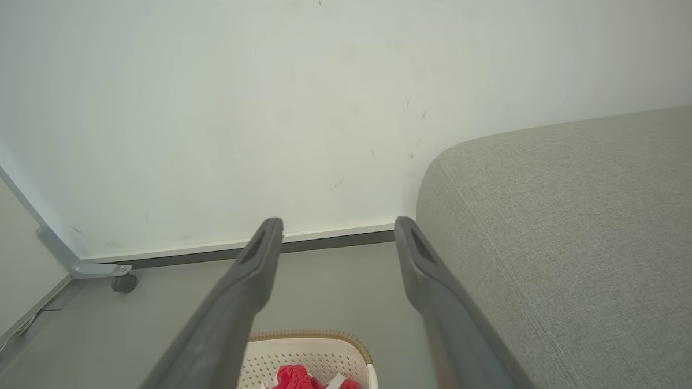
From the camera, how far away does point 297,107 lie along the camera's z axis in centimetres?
64.2

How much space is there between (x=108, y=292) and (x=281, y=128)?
776 mm

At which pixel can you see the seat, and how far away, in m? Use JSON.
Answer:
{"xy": [579, 230], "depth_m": 0.263}

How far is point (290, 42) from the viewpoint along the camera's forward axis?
581 mm

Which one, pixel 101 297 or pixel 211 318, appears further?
pixel 101 297

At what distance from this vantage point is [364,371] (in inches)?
16.02

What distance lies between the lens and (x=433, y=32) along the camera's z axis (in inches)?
21.97

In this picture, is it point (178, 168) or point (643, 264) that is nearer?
point (643, 264)

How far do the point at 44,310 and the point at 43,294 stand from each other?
0.274 ft

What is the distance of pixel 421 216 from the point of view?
1.697 feet

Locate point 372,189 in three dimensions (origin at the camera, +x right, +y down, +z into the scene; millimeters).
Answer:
(69, -14, 730)

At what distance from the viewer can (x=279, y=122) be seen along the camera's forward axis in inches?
26.03

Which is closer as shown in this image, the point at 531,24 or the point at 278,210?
the point at 531,24

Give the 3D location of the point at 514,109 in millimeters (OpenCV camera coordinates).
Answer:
(365, -184, 617)

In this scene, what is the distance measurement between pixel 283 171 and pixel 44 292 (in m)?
0.788

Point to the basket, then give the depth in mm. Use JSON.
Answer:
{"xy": [302, 349], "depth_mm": 457}

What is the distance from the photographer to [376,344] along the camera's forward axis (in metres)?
0.555

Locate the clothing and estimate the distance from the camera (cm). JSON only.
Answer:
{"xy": [296, 384], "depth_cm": 40.2}

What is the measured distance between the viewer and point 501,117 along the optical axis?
2.051ft

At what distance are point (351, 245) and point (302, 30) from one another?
539 mm
